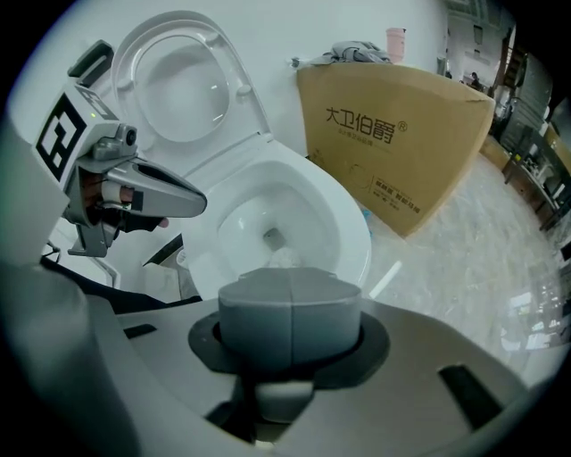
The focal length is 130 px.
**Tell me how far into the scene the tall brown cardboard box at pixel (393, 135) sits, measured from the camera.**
Around 34.7 cm.

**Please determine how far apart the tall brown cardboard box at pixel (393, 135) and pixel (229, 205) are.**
Around 61.2 cm.

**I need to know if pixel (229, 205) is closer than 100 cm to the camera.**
Yes.

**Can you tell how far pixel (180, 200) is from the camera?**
Around 11.1 cm.

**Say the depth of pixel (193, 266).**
Around 22.2 cm.

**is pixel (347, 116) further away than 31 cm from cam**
Yes.

